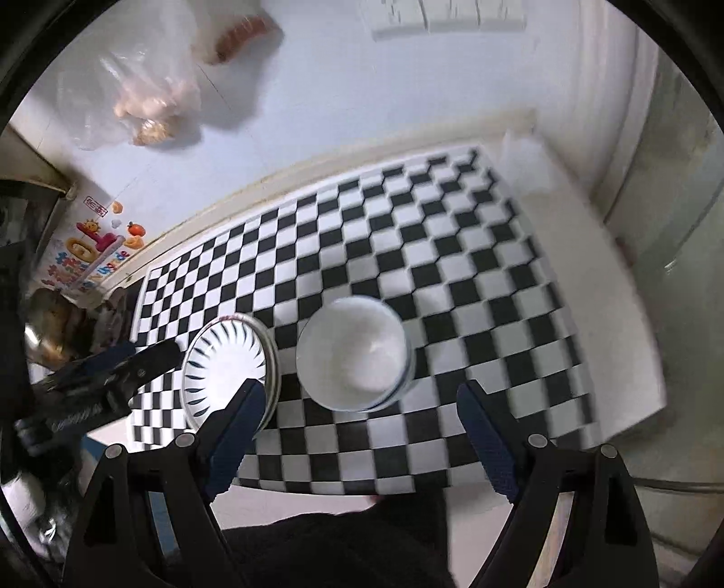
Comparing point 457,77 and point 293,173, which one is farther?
point 293,173

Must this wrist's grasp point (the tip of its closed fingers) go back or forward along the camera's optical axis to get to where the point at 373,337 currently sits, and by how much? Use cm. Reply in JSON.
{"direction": "forward", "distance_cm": 21.9}

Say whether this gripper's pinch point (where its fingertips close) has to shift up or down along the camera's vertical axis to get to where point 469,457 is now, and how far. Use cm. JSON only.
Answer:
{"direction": "down", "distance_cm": 13.8}

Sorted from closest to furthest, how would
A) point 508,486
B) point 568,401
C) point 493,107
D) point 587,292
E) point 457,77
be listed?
1. point 508,486
2. point 568,401
3. point 587,292
4. point 457,77
5. point 493,107

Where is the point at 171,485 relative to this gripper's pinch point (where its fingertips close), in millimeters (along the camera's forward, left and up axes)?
(-76, 54, -13)

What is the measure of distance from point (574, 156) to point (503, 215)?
203mm

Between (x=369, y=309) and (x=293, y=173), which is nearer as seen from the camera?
(x=369, y=309)

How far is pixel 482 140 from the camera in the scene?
448 mm

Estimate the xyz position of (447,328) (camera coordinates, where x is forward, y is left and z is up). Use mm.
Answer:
(342, -111, -27)

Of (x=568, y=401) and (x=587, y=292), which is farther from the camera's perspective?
(x=587, y=292)

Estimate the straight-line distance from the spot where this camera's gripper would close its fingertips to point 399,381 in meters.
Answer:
0.160

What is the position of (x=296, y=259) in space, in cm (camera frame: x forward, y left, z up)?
(46.2, 10.8, 8.2)

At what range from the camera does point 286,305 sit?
434 mm

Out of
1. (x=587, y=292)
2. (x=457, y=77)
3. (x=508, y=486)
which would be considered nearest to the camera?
(x=508, y=486)

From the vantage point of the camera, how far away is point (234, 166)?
48.2 centimetres

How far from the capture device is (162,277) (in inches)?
23.60

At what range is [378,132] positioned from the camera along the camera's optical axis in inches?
17.98

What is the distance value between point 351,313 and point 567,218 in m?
0.372

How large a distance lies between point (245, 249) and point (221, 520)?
147.3 centimetres

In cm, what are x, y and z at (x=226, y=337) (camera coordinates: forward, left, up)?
(41.7, 21.8, -4.8)

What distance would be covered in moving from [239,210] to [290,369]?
0.407 m

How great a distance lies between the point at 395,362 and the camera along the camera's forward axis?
1.108 ft

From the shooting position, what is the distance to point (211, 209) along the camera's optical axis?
0.565 meters

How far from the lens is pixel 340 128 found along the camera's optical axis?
0.443m

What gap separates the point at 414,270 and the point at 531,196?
244 mm

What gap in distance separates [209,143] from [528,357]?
0.636m

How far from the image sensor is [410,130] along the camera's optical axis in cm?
45.4
